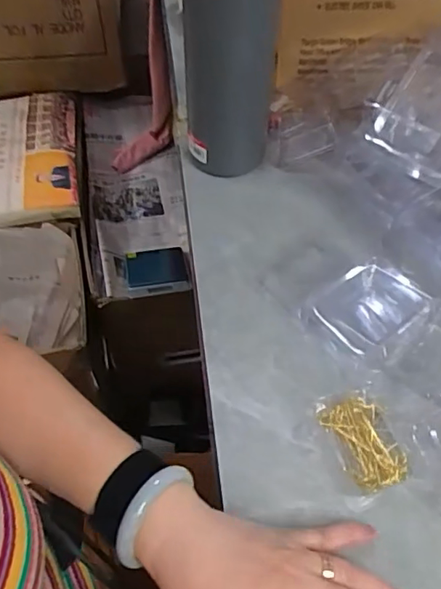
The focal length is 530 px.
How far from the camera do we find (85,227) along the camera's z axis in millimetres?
1025

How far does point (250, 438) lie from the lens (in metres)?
0.401

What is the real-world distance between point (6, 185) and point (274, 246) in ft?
2.200

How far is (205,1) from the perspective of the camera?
458 millimetres

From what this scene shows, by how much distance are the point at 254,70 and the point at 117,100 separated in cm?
83.7

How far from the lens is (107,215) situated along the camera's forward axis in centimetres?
106.1

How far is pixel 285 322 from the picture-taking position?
0.465m

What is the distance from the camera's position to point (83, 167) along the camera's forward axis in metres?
1.088

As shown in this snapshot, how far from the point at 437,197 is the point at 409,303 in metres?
0.099

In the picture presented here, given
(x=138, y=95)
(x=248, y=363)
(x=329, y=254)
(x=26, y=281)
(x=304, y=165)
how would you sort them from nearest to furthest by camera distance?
(x=248, y=363) < (x=329, y=254) < (x=304, y=165) < (x=26, y=281) < (x=138, y=95)

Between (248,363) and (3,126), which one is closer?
(248,363)

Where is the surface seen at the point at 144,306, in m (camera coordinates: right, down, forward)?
(-0.132, 0.022, 0.914)

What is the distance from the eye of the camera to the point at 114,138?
1200mm

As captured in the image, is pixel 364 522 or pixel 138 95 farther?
pixel 138 95

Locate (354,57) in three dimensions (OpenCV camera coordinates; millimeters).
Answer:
(140, -246, 581)

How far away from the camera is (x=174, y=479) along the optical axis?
0.330m

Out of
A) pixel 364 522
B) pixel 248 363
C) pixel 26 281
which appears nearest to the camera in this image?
pixel 364 522

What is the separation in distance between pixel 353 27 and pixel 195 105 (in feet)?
0.577

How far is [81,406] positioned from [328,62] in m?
0.443

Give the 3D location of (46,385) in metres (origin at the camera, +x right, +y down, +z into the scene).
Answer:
(-0.126, 0.066, 0.375)

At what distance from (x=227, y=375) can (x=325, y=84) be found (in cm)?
35.5

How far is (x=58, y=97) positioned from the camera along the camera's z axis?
1169 mm
